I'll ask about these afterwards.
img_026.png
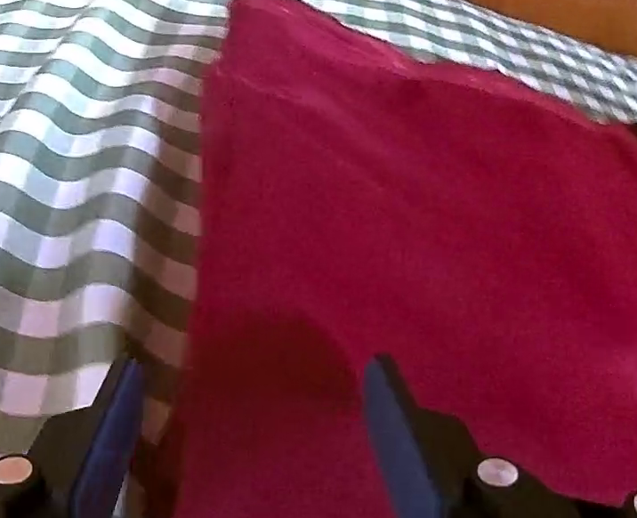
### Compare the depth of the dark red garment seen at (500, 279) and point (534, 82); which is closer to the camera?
dark red garment seen at (500, 279)

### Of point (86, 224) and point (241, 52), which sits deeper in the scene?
point (241, 52)

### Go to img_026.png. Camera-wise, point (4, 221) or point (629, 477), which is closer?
point (629, 477)

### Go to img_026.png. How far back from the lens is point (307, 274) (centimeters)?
16.5

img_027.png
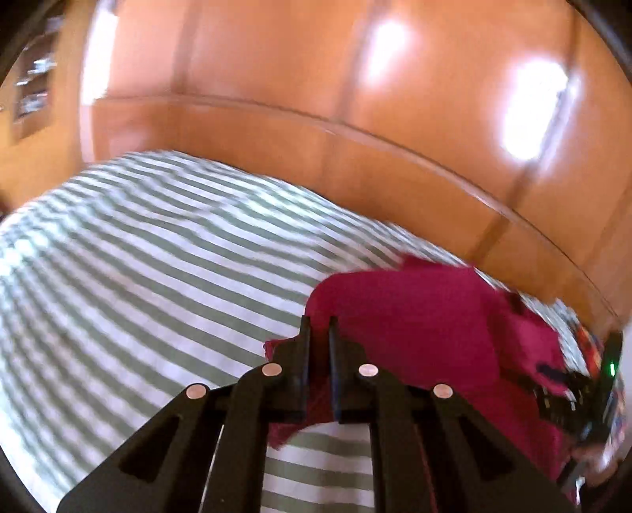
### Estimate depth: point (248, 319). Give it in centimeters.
23.7

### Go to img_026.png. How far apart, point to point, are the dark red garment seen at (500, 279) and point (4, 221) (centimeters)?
17.9

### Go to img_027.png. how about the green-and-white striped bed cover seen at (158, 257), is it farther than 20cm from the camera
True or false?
true

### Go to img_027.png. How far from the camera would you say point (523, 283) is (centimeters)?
45.3

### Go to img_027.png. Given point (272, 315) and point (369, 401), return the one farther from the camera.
point (272, 315)

